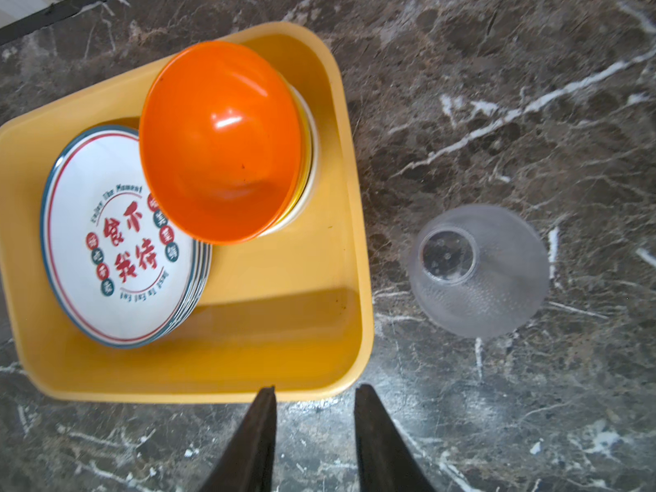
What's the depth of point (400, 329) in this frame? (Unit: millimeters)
254 millimeters
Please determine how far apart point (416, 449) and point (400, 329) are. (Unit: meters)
0.11 meters
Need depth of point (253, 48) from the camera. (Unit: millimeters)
191 millimeters
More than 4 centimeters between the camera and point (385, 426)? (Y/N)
Y
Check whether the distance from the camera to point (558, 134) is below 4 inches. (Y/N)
N
